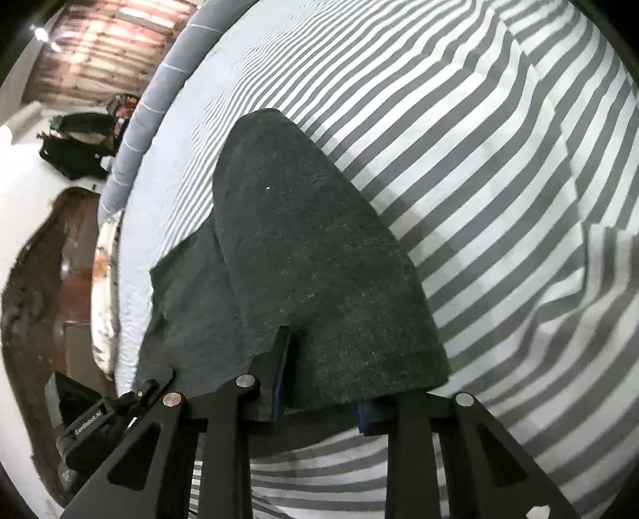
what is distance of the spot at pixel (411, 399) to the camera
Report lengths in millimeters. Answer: About 65 millimeters.
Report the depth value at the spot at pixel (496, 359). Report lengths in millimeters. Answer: About 78 millimeters.
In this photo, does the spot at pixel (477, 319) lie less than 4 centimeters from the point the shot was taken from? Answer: No.
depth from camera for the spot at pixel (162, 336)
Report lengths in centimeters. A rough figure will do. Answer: About 25 centimeters.
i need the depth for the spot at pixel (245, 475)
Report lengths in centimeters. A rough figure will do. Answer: About 4 centimeters.
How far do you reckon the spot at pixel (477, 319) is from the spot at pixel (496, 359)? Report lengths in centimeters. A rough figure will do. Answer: About 2 centimeters.
